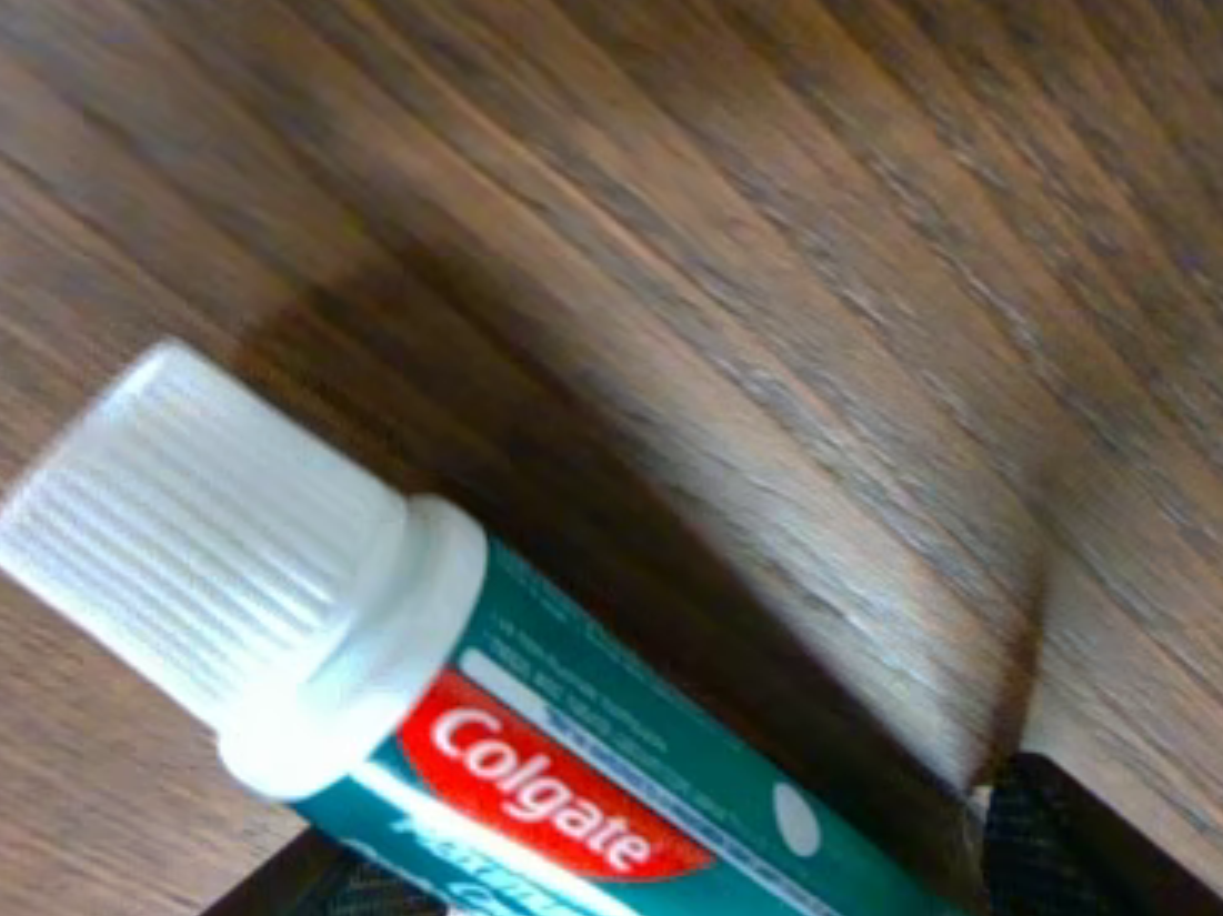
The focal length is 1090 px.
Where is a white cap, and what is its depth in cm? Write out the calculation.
Pixel: (194, 527)
Opposite edges: (112, 648), (286, 420)
Apparent span = √((286 - 112)² + (648 - 420)²) = 287 px
True span ≈ 1.7 cm
Distance from the camera = focal length · true span / apparent span = 1090 · 1.7 / 287 = 6.5 cm
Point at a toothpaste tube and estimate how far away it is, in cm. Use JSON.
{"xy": [424, 701], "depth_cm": 6.4}
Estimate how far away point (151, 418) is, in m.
0.065
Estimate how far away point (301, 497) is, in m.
0.065
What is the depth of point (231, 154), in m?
0.069
